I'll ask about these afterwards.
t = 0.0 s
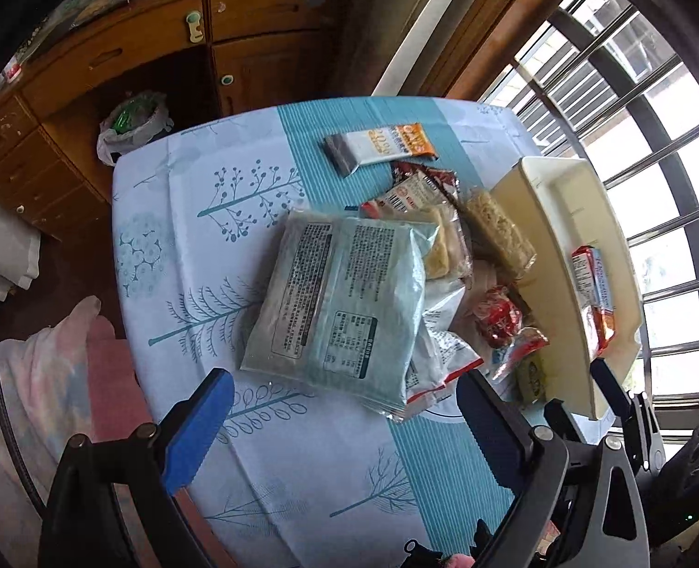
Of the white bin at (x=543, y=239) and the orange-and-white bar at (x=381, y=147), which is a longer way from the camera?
the orange-and-white bar
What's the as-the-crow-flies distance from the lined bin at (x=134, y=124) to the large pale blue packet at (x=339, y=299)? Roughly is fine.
about 105 centimeters
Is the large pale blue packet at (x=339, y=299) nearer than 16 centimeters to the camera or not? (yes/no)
no
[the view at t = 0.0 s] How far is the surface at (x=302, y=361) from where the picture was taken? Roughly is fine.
about 20 centimeters
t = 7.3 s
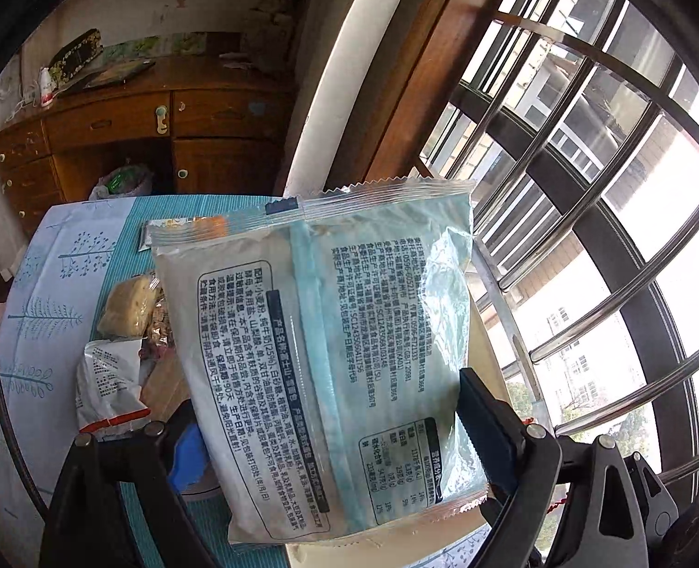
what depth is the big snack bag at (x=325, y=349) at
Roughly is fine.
about 8 centimeters
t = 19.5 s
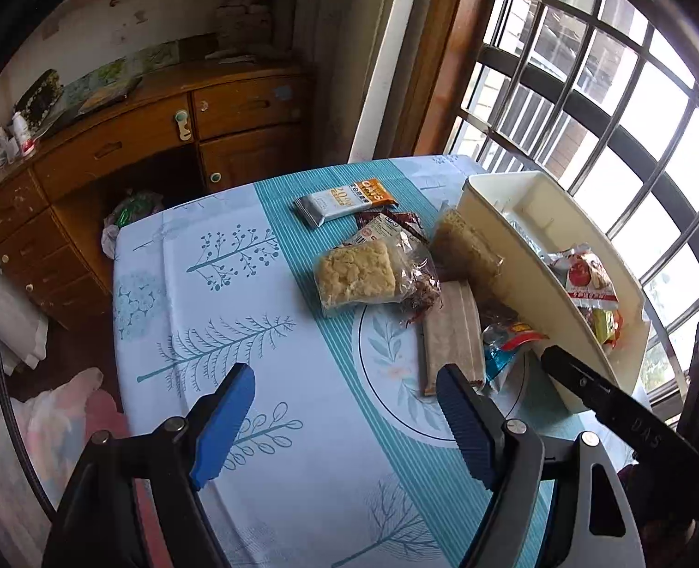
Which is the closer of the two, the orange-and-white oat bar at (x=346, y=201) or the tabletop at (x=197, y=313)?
the tabletop
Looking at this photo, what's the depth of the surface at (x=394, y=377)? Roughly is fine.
about 24 centimeters
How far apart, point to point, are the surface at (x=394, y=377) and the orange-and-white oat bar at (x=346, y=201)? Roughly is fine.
about 22 centimeters
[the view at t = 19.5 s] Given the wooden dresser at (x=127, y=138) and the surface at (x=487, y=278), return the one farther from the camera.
the wooden dresser at (x=127, y=138)
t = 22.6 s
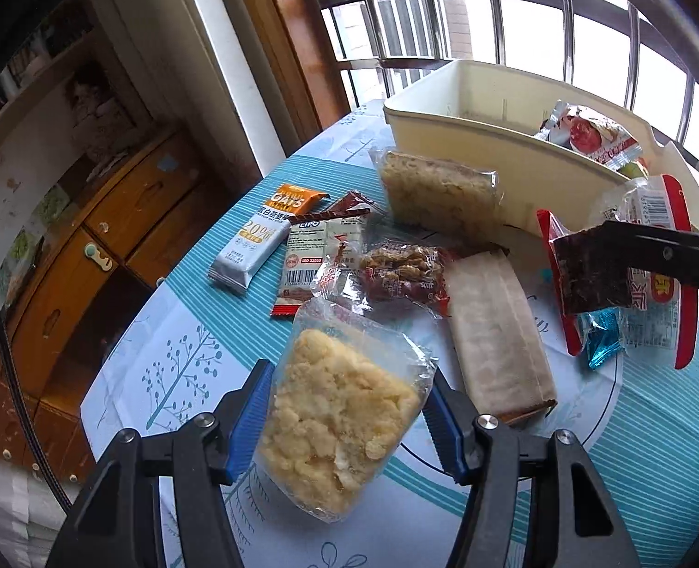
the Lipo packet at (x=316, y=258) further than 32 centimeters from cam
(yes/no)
no
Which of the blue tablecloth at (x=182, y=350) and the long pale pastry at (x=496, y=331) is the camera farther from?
the blue tablecloth
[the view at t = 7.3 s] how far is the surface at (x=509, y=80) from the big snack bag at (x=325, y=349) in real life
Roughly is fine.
about 50 centimeters
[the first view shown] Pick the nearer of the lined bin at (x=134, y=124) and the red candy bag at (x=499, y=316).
the red candy bag
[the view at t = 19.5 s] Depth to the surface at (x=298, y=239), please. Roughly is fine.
about 32 centimeters
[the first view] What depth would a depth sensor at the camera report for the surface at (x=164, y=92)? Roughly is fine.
about 71 centimeters
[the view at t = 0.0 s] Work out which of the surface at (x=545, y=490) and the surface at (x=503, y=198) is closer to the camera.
the surface at (x=545, y=490)
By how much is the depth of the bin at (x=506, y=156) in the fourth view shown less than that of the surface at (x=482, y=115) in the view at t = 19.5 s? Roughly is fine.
42 centimeters
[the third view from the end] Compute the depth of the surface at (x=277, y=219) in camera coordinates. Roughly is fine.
about 9 centimeters
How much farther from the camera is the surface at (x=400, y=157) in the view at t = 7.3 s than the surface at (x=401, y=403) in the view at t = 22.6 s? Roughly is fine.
50 centimeters
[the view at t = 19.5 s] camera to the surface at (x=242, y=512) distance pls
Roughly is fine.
about 16 centimeters
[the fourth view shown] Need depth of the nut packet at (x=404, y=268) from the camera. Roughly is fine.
about 18 centimeters
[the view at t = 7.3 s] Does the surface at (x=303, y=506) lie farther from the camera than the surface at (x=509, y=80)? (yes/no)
no
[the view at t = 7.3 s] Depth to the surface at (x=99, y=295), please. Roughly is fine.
about 25 centimeters
